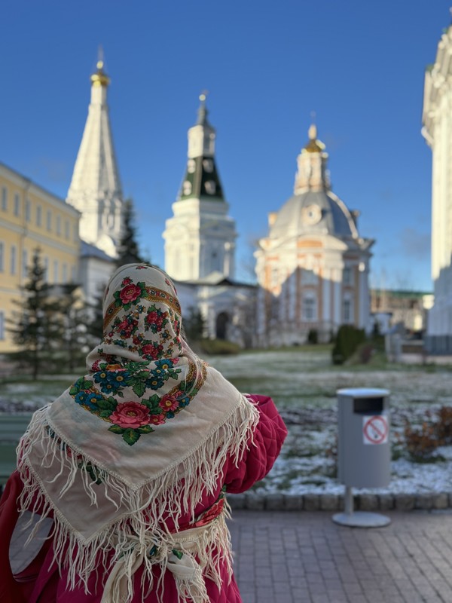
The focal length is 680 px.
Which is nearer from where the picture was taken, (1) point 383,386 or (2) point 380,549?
(2) point 380,549

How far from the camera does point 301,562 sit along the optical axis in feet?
17.1

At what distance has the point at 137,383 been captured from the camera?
2115 mm

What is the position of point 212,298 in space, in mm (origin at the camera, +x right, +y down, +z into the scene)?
(-1475, -359, 71875)

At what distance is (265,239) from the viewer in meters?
71.9

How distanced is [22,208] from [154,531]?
4242 cm

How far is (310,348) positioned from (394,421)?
36134 millimetres

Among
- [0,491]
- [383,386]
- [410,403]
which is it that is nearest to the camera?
[0,491]

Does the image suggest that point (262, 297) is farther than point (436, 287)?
Yes

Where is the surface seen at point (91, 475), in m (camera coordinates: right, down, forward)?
(-0.43, 0.56, 2.17)

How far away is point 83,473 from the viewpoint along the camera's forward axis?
2.18 metres

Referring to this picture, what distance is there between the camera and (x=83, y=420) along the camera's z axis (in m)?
2.16

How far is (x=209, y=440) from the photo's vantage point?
7.38ft

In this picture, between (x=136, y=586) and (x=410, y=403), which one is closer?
(x=136, y=586)

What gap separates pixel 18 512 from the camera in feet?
7.47

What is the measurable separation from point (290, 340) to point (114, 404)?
6144cm

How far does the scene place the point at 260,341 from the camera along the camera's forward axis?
55469mm

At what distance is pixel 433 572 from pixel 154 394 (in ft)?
12.2

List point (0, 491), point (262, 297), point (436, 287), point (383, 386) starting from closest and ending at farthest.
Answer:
point (0, 491)
point (383, 386)
point (436, 287)
point (262, 297)

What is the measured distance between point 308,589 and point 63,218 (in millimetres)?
47582

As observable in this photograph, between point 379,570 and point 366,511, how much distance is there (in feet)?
5.26

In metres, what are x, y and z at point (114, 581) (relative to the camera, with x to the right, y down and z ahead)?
(-0.36, 0.89, 2.16)

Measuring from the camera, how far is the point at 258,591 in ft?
15.3
